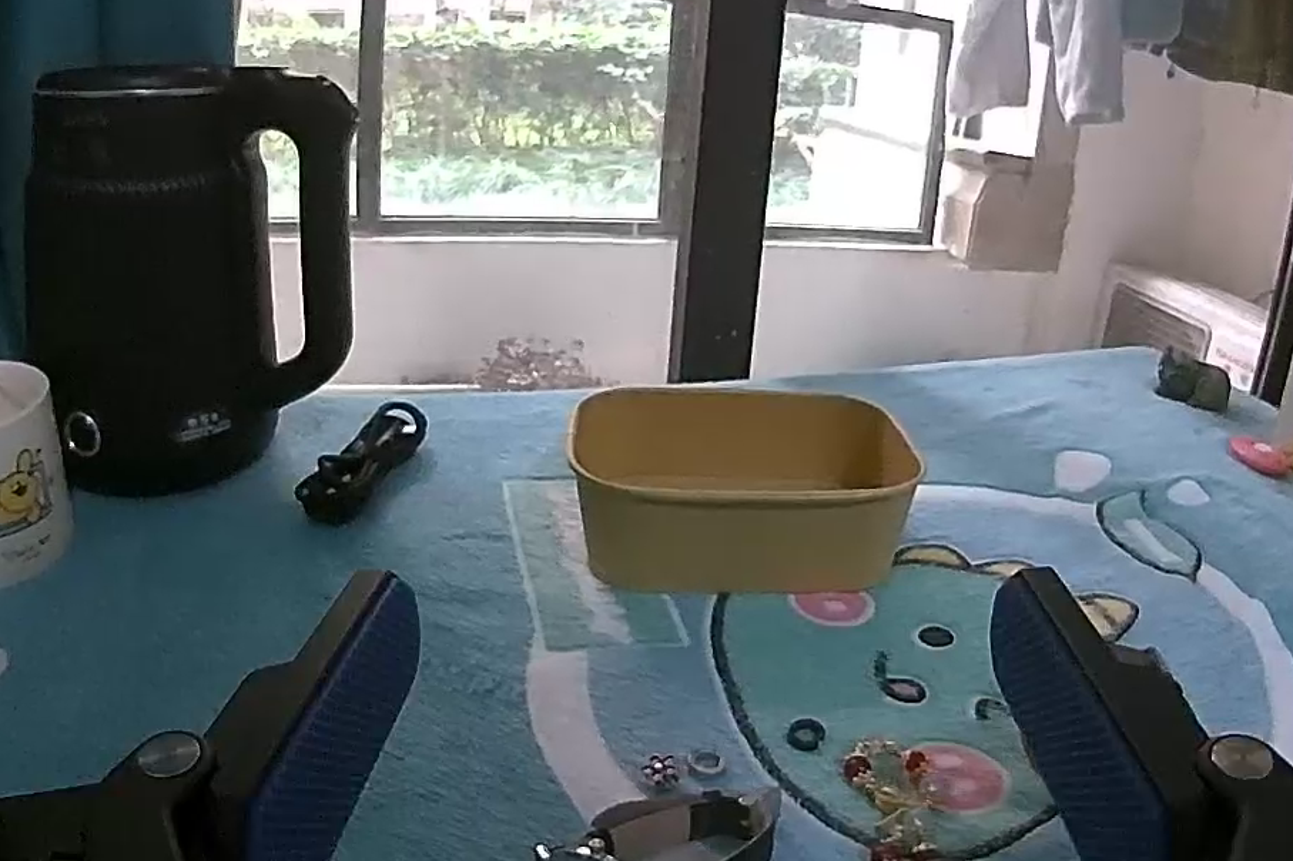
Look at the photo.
Question: With col = 1 - int(2 * x / width), which index would the black kettle get, column 0 or column 1?
Answer: column 1

Question: Would the test x > width / 2 evaluate to true for the black kettle?
Answer: no

